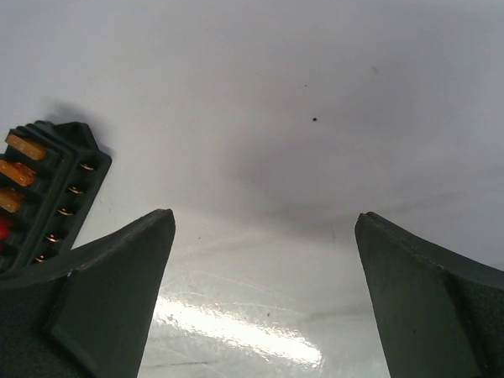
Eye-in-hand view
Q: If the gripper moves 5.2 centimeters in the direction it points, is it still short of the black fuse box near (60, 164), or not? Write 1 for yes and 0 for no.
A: 0
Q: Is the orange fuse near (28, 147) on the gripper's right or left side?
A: left
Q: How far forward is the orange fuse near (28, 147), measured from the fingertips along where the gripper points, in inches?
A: 1.5 inches
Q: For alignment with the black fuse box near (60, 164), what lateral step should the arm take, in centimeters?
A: 10.7 centimeters left
